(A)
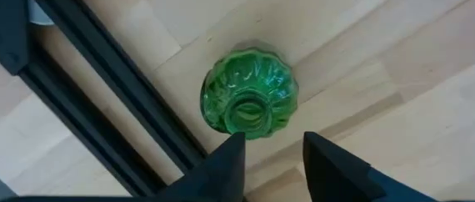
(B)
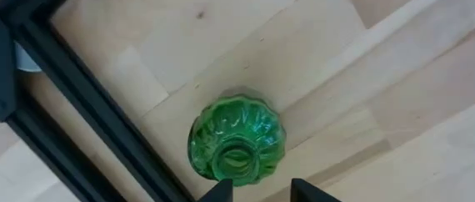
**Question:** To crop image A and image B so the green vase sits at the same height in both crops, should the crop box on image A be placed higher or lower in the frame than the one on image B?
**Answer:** higher

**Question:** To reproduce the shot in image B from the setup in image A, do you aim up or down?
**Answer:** up

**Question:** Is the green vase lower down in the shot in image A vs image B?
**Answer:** no

